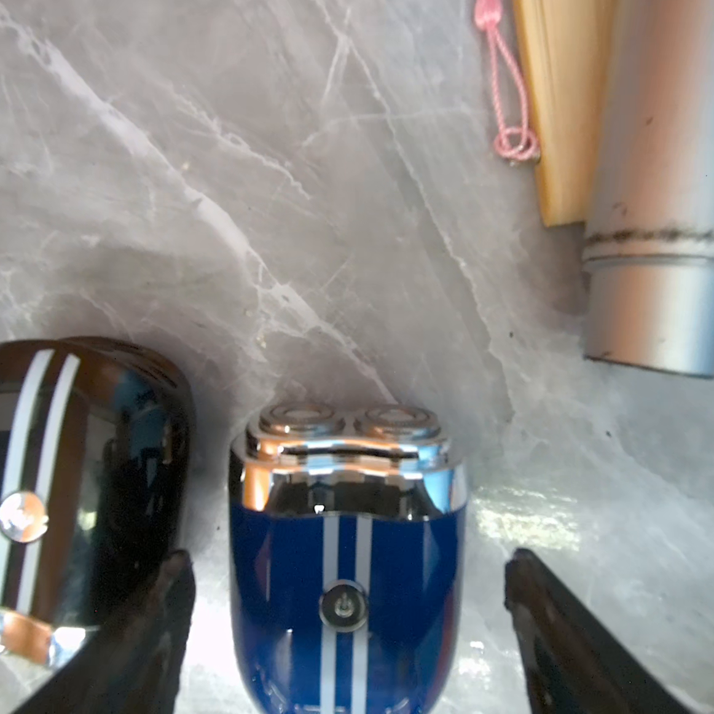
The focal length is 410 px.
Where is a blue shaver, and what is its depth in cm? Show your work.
Location: (346, 485)
Opposite edges: (231, 558), (462, 558)
Size in pixels = 462 - 231 = 231 px
Real size ≈ 5.1 cm
Distance = focal length × real size / size in pixels = 410 × 5.1 / 231 = 9.1 cm
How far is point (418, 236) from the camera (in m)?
0.116
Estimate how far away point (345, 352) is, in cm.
11.8
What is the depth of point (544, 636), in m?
0.081
